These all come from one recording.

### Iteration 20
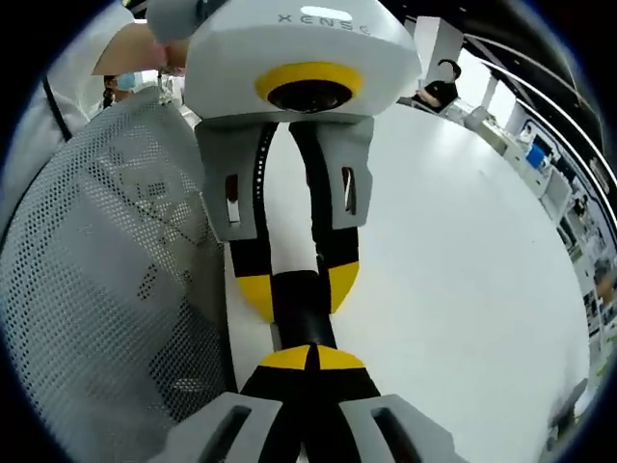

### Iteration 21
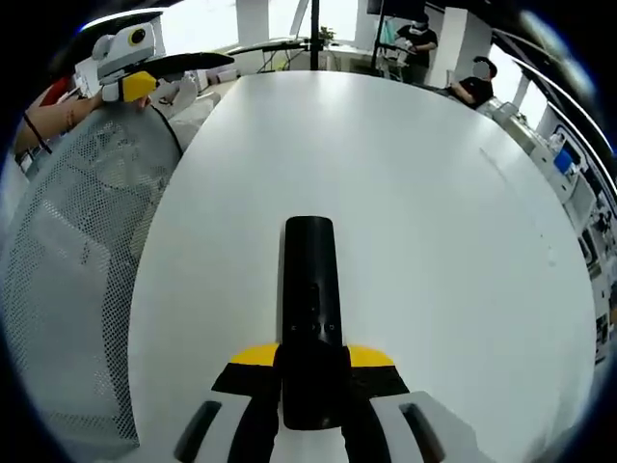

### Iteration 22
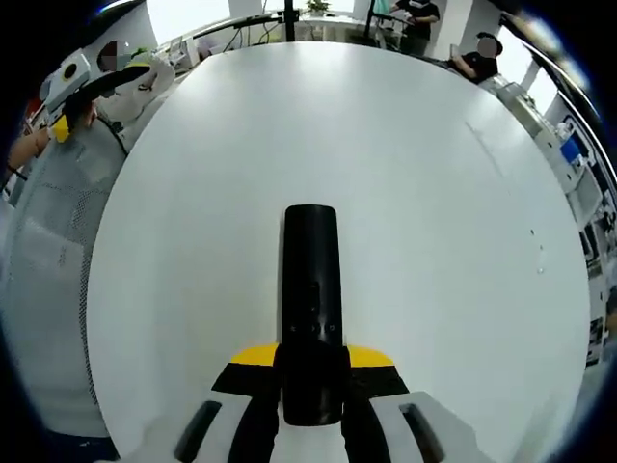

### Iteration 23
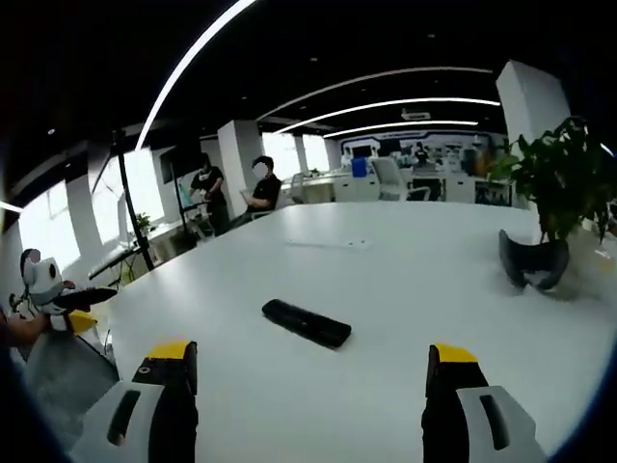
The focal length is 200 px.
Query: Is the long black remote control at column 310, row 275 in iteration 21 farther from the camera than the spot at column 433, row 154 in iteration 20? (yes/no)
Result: no
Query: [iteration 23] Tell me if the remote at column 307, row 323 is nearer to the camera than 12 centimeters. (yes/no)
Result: no
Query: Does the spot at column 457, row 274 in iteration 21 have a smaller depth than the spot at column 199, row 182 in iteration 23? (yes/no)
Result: yes
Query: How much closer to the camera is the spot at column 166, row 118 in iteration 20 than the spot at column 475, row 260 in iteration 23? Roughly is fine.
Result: 18 centimeters
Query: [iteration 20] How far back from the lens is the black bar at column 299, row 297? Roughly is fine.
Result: 15 centimeters
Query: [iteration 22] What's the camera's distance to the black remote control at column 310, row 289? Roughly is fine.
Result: 13 centimeters
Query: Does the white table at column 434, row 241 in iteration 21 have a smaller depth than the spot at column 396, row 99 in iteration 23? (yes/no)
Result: yes
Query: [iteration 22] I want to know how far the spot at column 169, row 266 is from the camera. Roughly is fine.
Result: 14 centimeters
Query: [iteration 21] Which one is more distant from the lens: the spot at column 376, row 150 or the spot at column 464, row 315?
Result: the spot at column 376, row 150
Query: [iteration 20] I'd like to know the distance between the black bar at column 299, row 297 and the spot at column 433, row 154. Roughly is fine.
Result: 42 centimeters
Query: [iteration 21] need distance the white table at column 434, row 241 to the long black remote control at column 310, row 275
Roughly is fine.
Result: 13 centimeters
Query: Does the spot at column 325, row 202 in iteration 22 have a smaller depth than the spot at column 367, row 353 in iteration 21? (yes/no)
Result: no
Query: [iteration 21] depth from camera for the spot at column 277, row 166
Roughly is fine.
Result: 21 centimeters
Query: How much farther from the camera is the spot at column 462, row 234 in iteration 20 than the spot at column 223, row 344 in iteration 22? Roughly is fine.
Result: 10 centimeters
